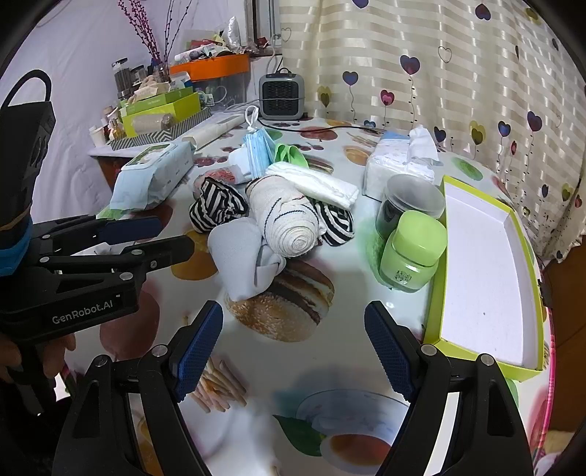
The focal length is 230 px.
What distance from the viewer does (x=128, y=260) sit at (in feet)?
0.316

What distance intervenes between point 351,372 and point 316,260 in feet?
0.372

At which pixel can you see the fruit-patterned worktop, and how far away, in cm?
(329, 370), 15.2 cm

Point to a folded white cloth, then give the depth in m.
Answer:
[314, 179], 0.220 m

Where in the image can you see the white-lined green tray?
(487,264)

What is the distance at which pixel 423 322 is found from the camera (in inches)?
6.76

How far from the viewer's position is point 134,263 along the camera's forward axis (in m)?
0.099

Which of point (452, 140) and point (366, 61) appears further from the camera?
point (452, 140)

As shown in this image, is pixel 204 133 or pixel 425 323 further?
pixel 204 133

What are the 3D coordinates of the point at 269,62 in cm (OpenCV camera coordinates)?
(-7.6, -63.2, 58.7)

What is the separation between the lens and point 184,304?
19.0 cm

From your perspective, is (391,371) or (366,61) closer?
(391,371)

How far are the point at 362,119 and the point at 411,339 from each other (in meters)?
0.682

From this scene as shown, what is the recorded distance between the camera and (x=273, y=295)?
199mm

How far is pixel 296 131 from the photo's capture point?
475 millimetres

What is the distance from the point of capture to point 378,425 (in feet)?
0.382

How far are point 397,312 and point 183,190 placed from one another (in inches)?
13.25

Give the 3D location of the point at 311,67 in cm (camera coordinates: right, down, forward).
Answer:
(6.2, -54.5, 52.9)

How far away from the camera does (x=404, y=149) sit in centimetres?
25.0

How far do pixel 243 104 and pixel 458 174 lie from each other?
0.739 metres
